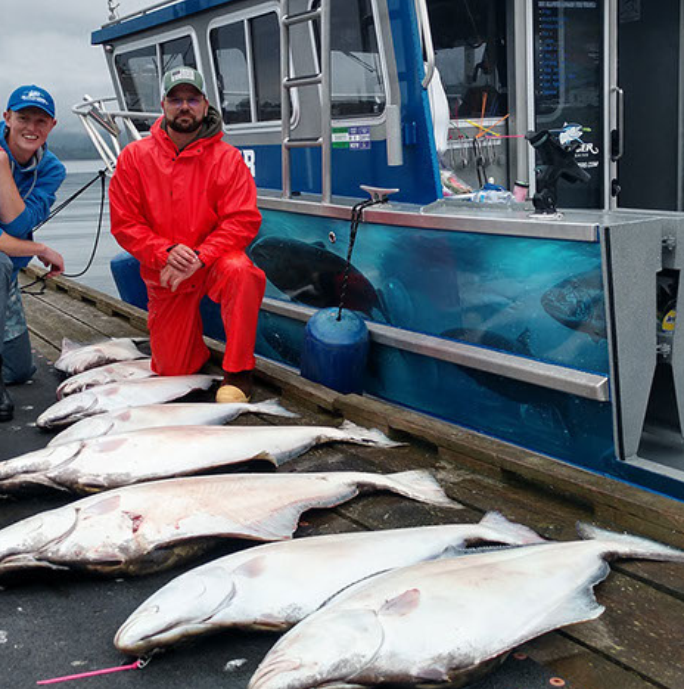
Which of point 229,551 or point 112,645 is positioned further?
point 229,551

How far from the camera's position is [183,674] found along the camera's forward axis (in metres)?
2.36

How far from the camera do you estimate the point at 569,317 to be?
3.65 metres

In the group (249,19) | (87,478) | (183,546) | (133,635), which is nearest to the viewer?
(133,635)

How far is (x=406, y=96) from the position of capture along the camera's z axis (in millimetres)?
4671

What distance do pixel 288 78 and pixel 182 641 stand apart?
3494 mm

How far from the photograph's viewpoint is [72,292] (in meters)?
8.85

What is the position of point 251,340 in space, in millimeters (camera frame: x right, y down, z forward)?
(-469, -24, 4832)

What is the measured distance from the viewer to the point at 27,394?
17.7 ft

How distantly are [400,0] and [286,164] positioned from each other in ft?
4.27

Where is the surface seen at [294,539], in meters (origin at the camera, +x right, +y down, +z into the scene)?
(-0.15, 0.61, 2.97)

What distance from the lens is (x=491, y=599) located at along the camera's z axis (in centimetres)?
236

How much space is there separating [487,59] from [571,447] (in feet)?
7.50

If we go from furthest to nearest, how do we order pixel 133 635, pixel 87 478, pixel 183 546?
pixel 87 478 → pixel 183 546 → pixel 133 635

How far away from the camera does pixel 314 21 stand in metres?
5.29

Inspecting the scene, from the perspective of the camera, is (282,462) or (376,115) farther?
(376,115)

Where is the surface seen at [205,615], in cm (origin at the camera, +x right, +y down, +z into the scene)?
(-35, 70, 243)

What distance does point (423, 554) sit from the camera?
279cm

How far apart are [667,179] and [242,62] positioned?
283cm

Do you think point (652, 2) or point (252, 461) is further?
point (652, 2)

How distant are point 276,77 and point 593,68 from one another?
76.4 inches

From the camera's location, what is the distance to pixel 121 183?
4944 millimetres

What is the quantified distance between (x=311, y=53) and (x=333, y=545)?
349 cm
